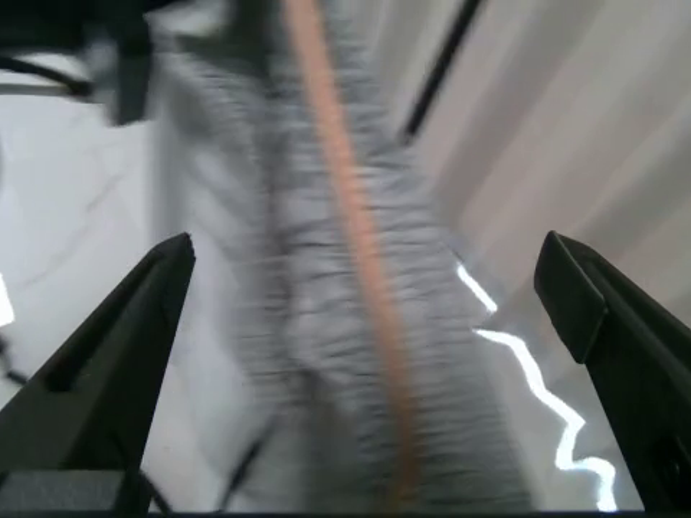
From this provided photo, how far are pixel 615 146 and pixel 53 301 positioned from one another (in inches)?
51.34

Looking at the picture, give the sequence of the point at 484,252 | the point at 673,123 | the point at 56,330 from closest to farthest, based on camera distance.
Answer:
the point at 673,123 < the point at 56,330 < the point at 484,252

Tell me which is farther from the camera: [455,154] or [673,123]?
[455,154]

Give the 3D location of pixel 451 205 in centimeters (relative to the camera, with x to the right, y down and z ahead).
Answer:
(31.1, -16.1, 139.0)

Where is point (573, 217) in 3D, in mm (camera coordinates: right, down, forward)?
(514, -93, 1065)

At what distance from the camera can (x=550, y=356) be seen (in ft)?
4.098

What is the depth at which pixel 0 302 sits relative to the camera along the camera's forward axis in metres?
1.070

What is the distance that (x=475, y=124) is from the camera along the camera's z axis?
1217 mm

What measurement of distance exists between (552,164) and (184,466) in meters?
1.058

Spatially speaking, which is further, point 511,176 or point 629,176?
point 511,176

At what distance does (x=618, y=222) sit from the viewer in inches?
38.74

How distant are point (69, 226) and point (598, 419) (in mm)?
1472

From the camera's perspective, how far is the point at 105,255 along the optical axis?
1.220 metres

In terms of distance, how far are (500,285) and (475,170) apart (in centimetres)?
32.3

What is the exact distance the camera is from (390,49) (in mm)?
1363

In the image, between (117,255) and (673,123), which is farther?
(117,255)

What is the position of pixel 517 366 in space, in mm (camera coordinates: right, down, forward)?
(488, 304, 1339)

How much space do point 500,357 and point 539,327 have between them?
0.152 m

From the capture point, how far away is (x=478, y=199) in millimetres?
1298

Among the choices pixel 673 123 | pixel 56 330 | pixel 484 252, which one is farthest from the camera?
pixel 484 252

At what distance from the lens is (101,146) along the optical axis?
1416mm

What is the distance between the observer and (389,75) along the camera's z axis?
1.404 m

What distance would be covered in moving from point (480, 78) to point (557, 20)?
0.734 ft
